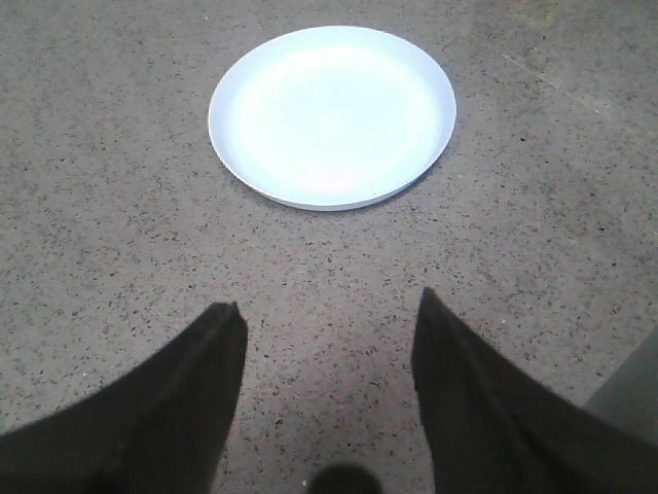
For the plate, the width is 0.180m.
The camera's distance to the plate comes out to 0.389m.
